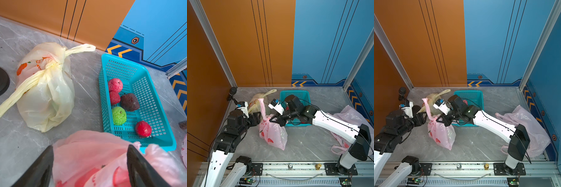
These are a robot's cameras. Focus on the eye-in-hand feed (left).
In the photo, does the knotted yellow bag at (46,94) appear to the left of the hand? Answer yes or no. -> Yes.
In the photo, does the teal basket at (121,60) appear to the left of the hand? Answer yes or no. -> No.
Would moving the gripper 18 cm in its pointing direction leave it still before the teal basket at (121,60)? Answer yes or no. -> Yes.
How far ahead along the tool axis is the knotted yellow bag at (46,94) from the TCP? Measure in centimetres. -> Looks like 17.3 cm.
